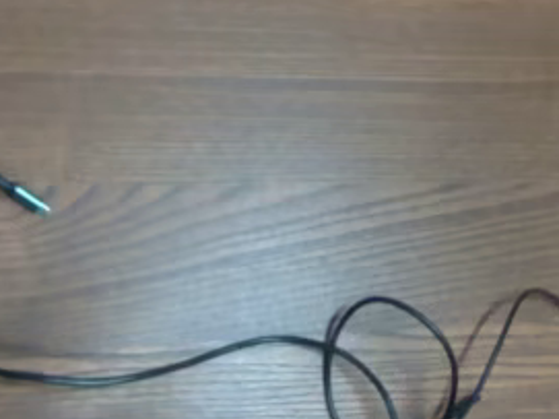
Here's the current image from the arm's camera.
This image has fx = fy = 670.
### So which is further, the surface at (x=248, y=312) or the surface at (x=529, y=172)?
The surface at (x=529, y=172)

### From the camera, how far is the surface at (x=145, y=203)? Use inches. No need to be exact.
20 inches

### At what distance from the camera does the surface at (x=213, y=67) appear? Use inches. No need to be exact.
22 inches

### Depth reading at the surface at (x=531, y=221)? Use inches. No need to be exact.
23 inches

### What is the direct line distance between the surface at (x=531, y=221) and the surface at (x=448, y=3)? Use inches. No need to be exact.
9 inches

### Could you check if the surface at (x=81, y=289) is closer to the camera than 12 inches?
No

